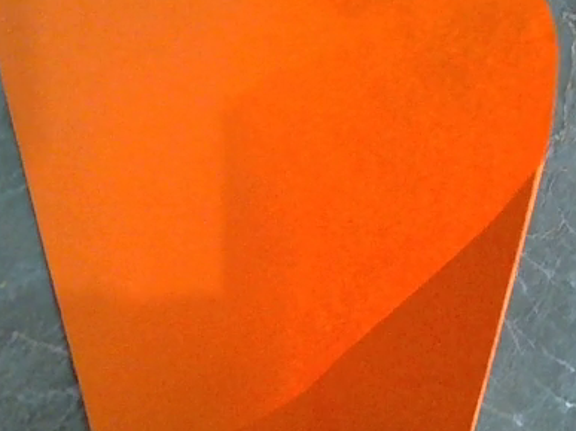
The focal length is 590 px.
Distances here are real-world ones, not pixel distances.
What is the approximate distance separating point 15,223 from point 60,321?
0.060ft

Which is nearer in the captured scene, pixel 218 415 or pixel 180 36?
pixel 218 415

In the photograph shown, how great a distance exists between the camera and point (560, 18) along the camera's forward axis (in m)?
0.194

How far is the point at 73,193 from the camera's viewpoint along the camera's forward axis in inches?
4.22

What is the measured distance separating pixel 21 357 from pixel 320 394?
0.050 m

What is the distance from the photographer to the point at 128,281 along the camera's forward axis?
0.105m

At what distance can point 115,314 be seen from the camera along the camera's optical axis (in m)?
0.103

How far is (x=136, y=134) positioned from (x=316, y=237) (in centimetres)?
3.9

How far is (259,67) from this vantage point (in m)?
0.123

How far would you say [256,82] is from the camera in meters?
0.122

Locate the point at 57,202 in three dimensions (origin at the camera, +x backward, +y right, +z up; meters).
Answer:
(-0.106, -0.040, 0.002)

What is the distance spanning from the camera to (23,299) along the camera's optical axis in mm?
99

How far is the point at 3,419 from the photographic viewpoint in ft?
0.301

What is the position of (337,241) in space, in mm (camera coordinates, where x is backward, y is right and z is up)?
(-115, 10, -5)

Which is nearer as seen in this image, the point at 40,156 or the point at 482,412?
the point at 40,156

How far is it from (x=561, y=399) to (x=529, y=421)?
0.014m

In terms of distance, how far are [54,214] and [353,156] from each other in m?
0.057

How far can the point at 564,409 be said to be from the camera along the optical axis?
0.461ft

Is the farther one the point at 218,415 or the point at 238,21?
the point at 238,21

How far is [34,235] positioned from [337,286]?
55 millimetres

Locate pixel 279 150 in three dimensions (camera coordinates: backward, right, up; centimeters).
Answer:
(-11.9, -0.2, 1.3)
